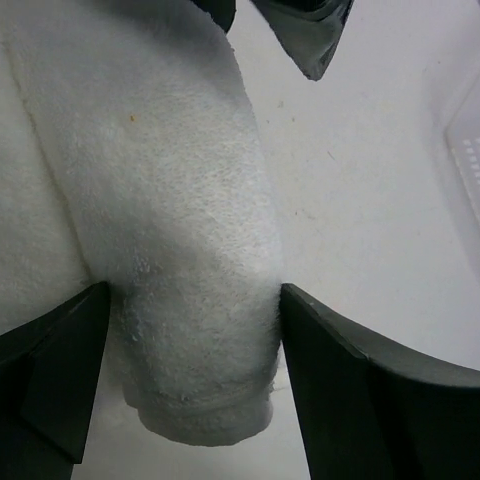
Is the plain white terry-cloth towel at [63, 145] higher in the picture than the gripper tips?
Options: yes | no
yes
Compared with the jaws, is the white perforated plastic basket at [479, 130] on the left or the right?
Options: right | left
right
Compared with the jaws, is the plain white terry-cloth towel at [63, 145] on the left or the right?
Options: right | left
left
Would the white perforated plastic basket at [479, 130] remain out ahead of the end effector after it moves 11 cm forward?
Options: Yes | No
Yes
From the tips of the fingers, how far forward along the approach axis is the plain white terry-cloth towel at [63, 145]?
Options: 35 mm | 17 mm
35 mm
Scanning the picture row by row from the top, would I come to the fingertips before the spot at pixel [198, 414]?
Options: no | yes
yes
